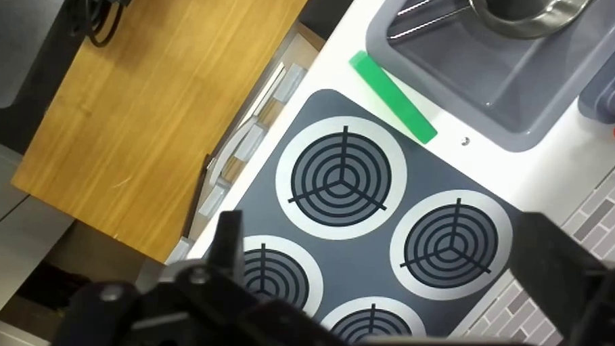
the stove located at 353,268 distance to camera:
47.4 cm
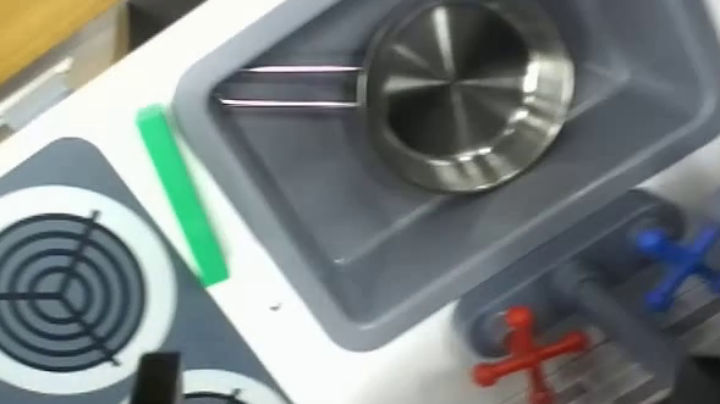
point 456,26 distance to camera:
51.2 cm
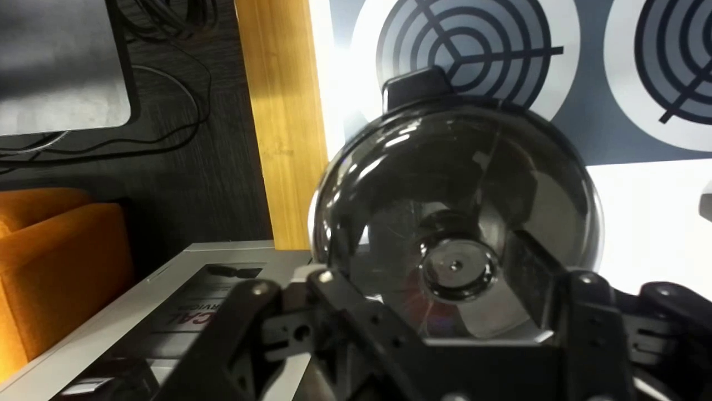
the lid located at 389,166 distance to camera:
15.1 cm
